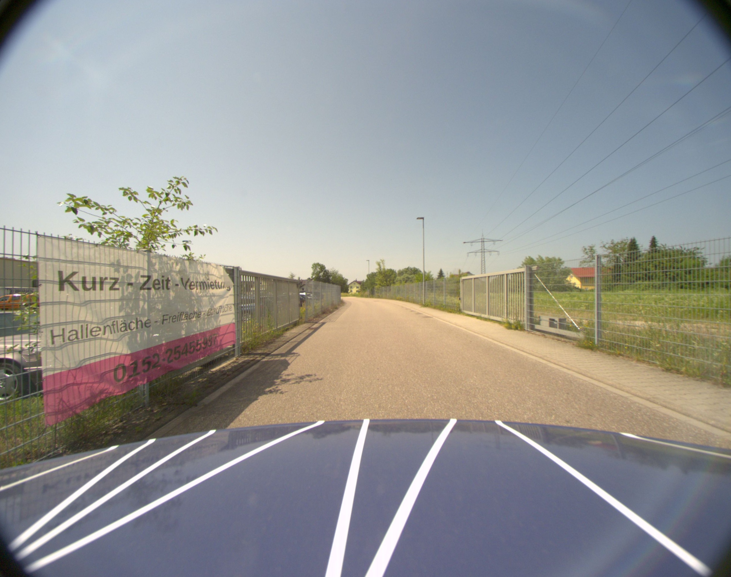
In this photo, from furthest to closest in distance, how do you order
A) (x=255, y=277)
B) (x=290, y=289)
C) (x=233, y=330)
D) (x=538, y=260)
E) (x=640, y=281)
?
(x=538, y=260) > (x=640, y=281) > (x=290, y=289) > (x=255, y=277) > (x=233, y=330)

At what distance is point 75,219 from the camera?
3054 mm

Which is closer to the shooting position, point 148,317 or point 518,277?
point 148,317

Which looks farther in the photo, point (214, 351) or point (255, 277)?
point (255, 277)

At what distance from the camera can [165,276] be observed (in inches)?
148

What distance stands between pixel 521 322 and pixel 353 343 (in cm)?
572

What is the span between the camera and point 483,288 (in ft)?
38.4

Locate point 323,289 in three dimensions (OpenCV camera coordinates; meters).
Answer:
(-2.94, -0.12, 17.40)

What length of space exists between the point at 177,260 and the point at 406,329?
8.02 meters

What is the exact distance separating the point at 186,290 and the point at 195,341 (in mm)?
887

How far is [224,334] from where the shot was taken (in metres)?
5.31

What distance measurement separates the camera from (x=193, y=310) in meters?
4.36

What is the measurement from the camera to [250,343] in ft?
23.0

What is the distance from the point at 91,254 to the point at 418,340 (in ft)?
24.6

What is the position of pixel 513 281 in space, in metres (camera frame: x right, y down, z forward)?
(5.34, -0.35, 9.33)

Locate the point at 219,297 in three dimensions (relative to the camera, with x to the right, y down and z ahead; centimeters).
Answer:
(-297, 12, 518)

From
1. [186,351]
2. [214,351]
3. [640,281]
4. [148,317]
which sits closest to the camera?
[148,317]

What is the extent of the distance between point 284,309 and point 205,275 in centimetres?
556

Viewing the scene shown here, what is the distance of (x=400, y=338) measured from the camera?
8561mm

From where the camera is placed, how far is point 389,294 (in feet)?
136

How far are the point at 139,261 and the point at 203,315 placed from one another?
1.34m

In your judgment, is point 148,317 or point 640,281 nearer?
point 148,317

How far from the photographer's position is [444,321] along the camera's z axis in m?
12.1
